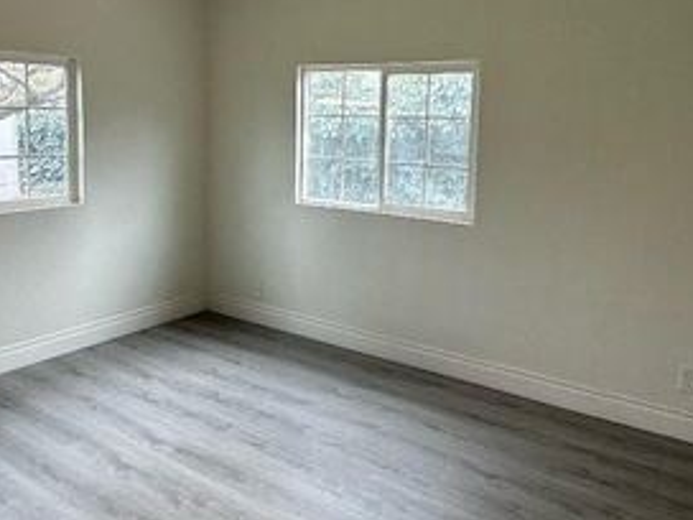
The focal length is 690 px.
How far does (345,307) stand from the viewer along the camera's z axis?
14.8ft

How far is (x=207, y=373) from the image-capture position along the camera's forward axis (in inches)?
156

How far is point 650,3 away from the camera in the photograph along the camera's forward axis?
3.26 meters

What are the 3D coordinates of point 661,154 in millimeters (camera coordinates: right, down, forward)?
(1418, -510, 3369)

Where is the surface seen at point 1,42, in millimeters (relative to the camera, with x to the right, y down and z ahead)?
(-1848, -1161, 3379)

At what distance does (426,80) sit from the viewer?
4002 millimetres

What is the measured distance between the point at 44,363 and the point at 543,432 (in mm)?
2720

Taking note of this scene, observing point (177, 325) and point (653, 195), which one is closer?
point (653, 195)

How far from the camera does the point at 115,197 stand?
425 centimetres

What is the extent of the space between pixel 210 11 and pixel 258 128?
2.99 feet

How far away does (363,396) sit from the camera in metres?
3.82

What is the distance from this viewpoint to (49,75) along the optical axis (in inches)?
148

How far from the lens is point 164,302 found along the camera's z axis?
4.79 meters

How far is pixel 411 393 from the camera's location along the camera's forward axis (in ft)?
12.8

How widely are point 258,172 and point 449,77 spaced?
1468mm

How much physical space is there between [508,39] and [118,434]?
2.76 metres

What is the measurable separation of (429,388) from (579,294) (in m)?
0.93

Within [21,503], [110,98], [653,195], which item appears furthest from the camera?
[110,98]

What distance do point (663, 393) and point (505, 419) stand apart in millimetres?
728

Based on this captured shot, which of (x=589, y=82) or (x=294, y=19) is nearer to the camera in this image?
(x=589, y=82)

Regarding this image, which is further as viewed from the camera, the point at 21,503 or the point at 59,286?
the point at 59,286

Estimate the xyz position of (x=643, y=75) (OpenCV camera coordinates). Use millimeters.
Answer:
(1349, -878, 3342)

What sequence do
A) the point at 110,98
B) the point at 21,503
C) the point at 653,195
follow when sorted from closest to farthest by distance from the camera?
the point at 21,503, the point at 653,195, the point at 110,98
